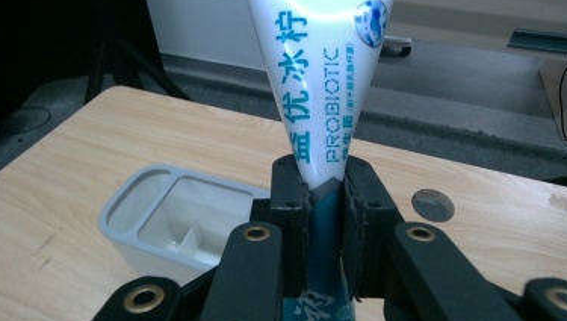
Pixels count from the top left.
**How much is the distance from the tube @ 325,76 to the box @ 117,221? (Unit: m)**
About 0.253 metres apart.

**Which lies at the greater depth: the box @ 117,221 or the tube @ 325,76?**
I think the box.

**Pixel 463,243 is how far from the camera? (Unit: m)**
I'd say 0.354 metres.

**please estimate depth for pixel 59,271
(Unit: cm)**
That's 34.4 centimetres.

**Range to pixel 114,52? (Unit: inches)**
Somewhere near 54.0 inches.

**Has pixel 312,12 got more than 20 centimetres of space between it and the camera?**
nope

